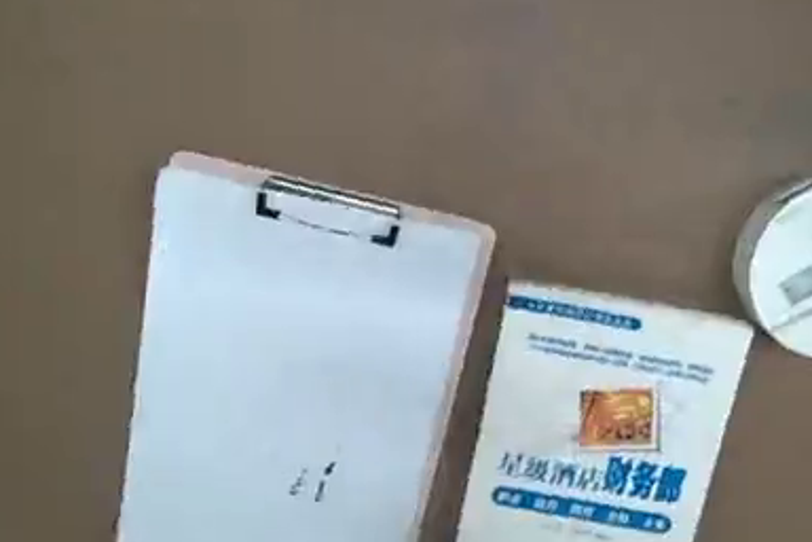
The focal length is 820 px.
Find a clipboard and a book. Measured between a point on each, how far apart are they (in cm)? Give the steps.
Clipboard: at (311, 305), depth ≈ 56.2 cm
Book: at (612, 390), depth ≈ 56.9 cm
Gap in the image plane ≈ 21.5 cm
Depth gap = 56.9 - 56.2 = 0.7 cm
Total distance = √(gap in the image plane² + depth gap²) = √(21.5² + 0.7²) = 21.5 cm
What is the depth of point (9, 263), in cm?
56.5
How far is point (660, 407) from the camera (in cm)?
57.1
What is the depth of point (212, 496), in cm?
60.7
